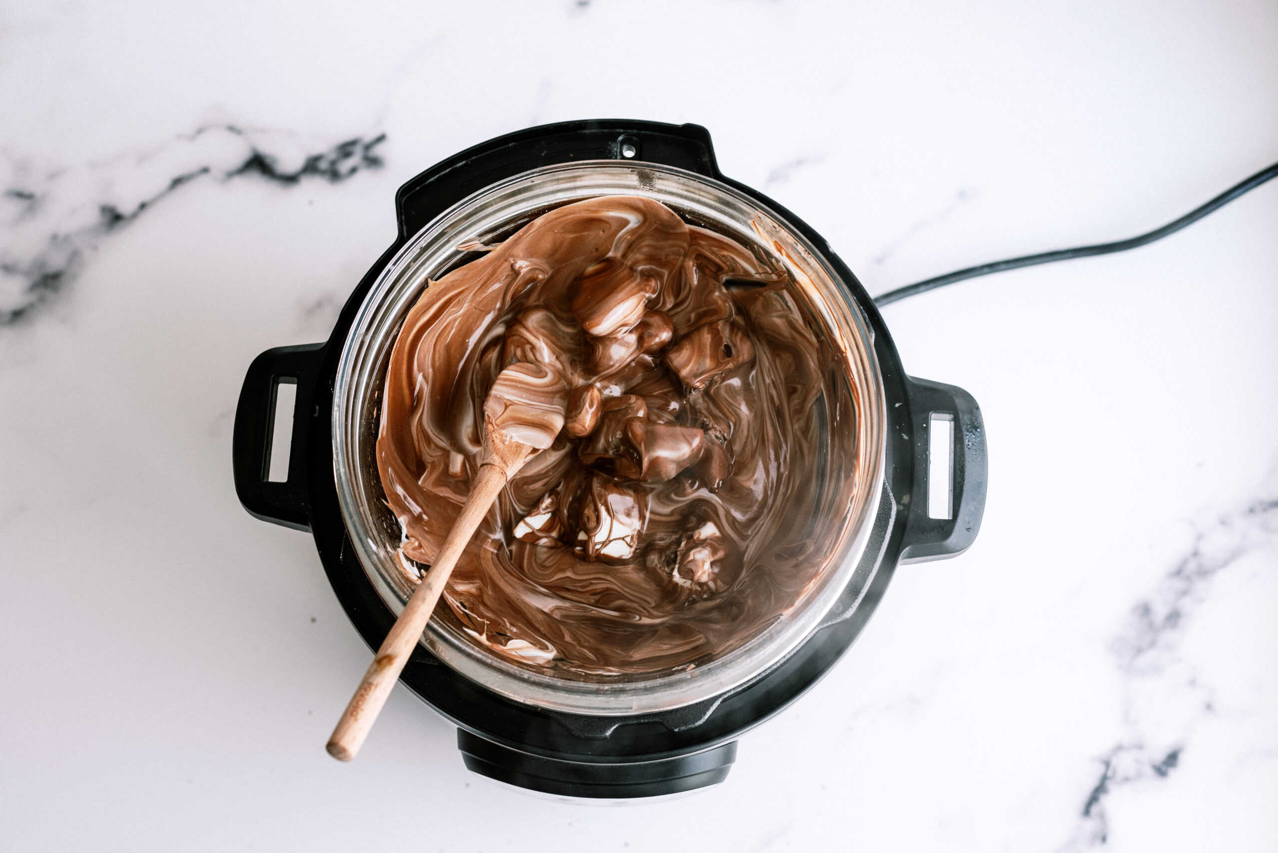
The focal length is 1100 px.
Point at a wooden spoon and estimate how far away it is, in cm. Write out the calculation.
Position in the image: (427, 591)
Edges: (335, 757), (560, 418)
Size in pixels = √((560 - 335)² + (757 - 418)²) = 407 px
Actual size ≈ 15.7 cm
Depth = focal length × actual size / size in pixels = 1100 × 15.7 / 407 = 42.4 cm
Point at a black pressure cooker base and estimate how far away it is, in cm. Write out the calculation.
Position in the image: (560, 733)
Edges: (248, 371), (872, 611)
Size in pixels = √((872 - 248)² + (611 - 371)²) = 669 px
Actual size ≈ 30.7 cm
Depth = focal length × actual size / size in pixels = 1100 × 30.7 / 669 = 50.5 cm
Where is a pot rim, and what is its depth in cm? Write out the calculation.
Position in the image: (446, 255)
Edges: (427, 225), (795, 646)
Size in pixels = √((795 - 427)² + (646 - 225)²) = 559 px
Actual size ≈ 24.8 cm
Depth = focal length × actual size / size in pixels = 1100 × 24.8 / 559 = 48.8 cm
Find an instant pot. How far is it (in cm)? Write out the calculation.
Position in the image: (611, 708)
Edges: (268, 350), (954, 554)
Size in pixels = √((954 - 268)² + (554 - 350)²) = 716 px
Actual size ≈ 32.6 cm
Depth = focal length × actual size / size in pixels = 1100 × 32.6 / 716 = 50.1 cm
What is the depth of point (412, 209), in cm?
51.1
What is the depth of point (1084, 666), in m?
0.61
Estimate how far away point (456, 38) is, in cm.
63.1
